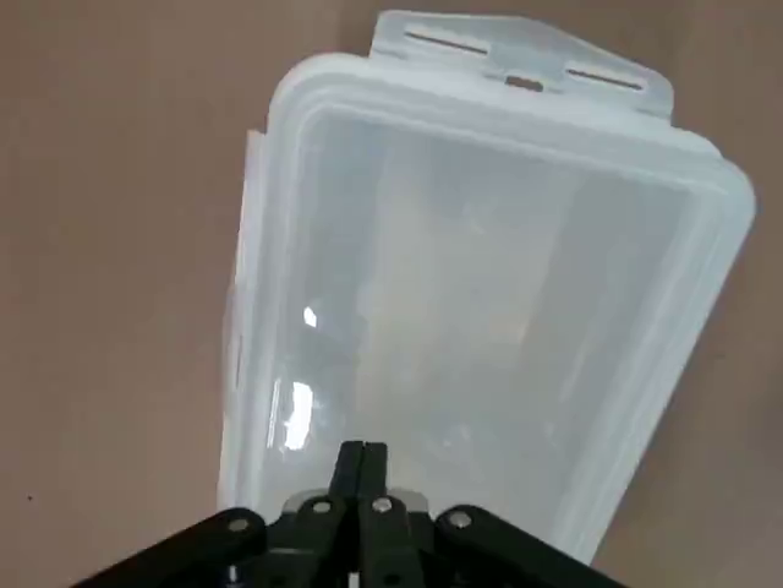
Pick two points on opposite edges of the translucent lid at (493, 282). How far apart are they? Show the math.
Real size ~ 15.5 cm
Opposite edges: (239, 247), (710, 312)
Size in the image = sqrt((710 - 239)**2 + (312 - 247)**2) = 475 px
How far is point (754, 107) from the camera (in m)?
0.25
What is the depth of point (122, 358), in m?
0.30
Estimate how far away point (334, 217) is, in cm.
26.6
